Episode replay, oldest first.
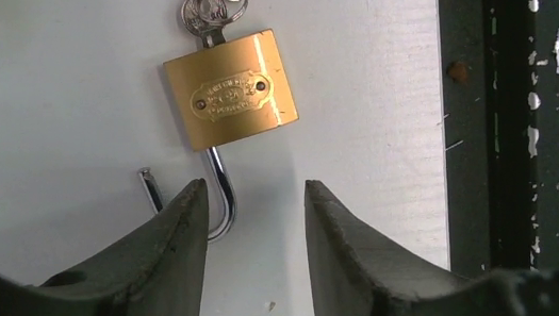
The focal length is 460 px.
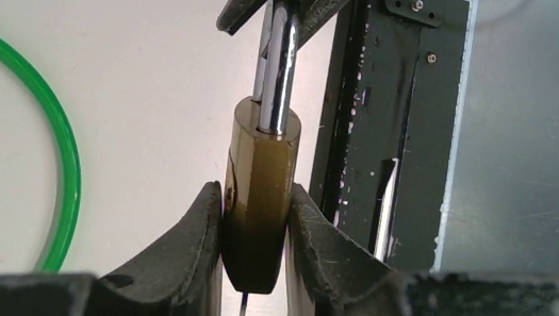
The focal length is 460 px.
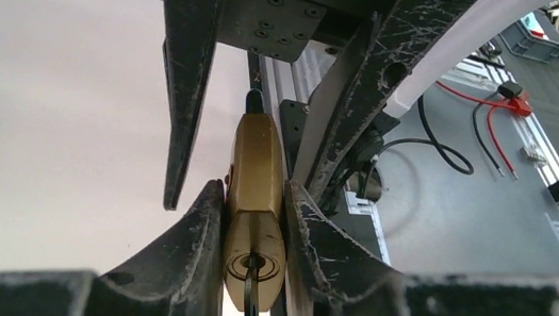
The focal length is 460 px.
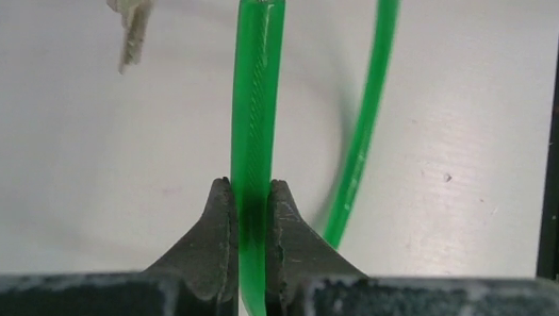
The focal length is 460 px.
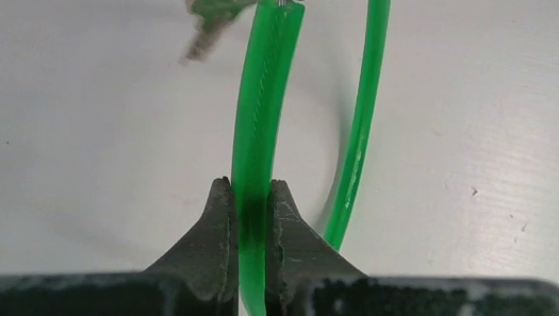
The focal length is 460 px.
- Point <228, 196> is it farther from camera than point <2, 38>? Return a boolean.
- False
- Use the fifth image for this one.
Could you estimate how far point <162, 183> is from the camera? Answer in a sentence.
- The distance between the camera and point <162, 183> comes out to 12.7 inches.
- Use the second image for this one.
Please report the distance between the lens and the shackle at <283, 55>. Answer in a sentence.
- The camera is separated from the shackle at <283, 55> by 4.1 inches.
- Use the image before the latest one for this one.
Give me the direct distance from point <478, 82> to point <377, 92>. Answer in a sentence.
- A straight line from point <478, 82> to point <377, 92> would be 3.2 inches long.
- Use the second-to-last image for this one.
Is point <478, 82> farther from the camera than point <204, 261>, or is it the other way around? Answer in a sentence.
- Between point <478, 82> and point <204, 261>, the greater distance from the camera belongs to point <478, 82>.
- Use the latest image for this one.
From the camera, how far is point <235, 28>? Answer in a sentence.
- The distance between the lens and point <235, 28> is 13.7 inches.
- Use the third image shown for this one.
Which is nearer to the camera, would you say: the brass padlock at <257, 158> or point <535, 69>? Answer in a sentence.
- Weighing the brass padlock at <257, 158> against point <535, 69> for camera distance, the nearer is the brass padlock at <257, 158>.
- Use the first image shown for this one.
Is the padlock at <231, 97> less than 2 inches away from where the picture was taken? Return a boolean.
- False
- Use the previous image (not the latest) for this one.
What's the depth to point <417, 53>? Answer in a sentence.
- Looking through the camera, point <417, 53> is about 13.4 inches away.
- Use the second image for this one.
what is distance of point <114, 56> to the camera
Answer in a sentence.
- Relative to the camera, point <114, 56> sits at a depth of 13.3 inches.
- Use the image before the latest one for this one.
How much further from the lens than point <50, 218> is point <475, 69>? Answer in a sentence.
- Behind point <50, 218>, at a greater camera distance, sits point <475, 69>, by 1.9 inches.
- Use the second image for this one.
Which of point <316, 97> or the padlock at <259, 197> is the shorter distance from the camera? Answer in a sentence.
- Between point <316, 97> and the padlock at <259, 197>, the one that comes first in depth is the padlock at <259, 197>.
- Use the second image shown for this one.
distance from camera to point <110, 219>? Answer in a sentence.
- Along the camera's viewing axis, point <110, 219> is 13.5 inches out.
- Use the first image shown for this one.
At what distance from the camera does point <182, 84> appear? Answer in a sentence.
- Point <182, 84> has a depth from the camera of 5.7 inches.
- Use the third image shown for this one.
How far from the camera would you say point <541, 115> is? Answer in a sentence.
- The image puts point <541, 115> at a depth of 106.7 inches.
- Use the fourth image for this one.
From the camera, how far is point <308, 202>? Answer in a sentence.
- Looking through the camera, point <308, 202> is about 12.4 inches away.
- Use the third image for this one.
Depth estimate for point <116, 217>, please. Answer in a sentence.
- As far as I can tell, point <116, 217> is 17.1 inches from the camera.
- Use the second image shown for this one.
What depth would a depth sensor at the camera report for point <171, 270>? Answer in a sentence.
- Relative to the camera, point <171, 270> sits at a depth of 3.1 inches.
